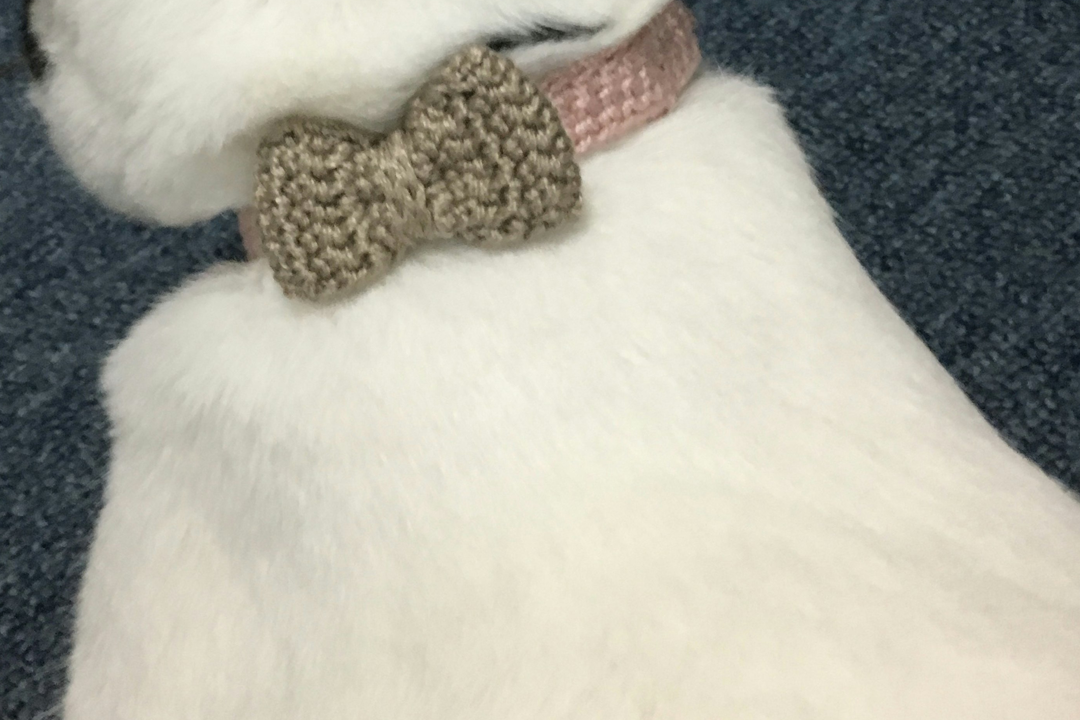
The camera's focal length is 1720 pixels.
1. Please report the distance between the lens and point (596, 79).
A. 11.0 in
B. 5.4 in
A
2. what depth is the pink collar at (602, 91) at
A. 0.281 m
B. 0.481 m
A
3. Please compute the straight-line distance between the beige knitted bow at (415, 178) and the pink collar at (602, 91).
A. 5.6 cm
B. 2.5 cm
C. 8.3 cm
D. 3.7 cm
D
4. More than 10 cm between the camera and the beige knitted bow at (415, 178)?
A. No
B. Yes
B
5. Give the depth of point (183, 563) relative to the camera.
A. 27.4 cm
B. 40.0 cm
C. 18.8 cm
A
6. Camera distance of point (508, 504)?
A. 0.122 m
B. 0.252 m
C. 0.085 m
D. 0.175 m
B
